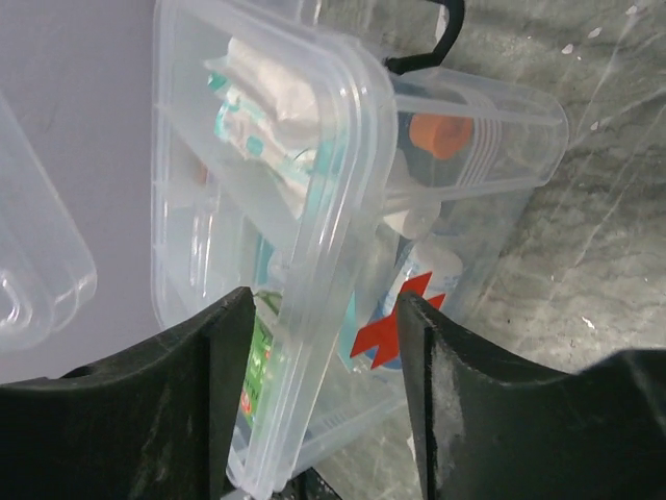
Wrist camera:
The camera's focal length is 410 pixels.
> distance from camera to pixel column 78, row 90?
Roughly 0.557 metres
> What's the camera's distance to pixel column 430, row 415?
Roughly 0.096 metres
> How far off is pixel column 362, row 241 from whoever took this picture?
Roughly 0.122 metres
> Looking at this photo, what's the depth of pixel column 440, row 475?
Roughly 0.089 metres
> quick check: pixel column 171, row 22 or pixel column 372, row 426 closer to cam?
Pixel column 171, row 22
